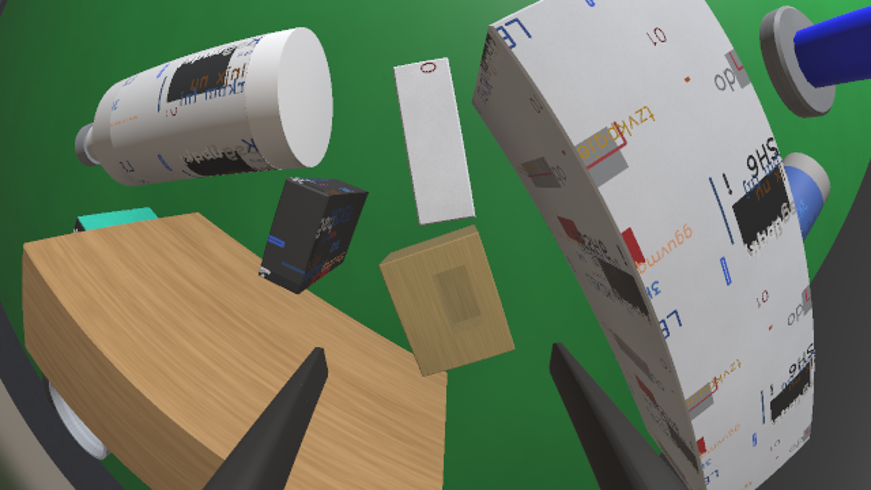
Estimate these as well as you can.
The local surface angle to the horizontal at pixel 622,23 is 0°.
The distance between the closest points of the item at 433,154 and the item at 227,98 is 4 centimeters.
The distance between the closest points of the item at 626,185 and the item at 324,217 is 7 centimeters.
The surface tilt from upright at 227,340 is 0°.
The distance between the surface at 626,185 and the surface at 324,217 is 10 centimeters.
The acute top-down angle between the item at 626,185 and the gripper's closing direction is 58°.
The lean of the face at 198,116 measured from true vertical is 74°.
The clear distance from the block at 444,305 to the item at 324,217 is 2 centimeters.
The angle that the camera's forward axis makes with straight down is 10°.
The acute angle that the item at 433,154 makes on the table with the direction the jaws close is 82°.
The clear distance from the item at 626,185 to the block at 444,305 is 3 centimeters.
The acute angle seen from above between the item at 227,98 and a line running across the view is 1°.
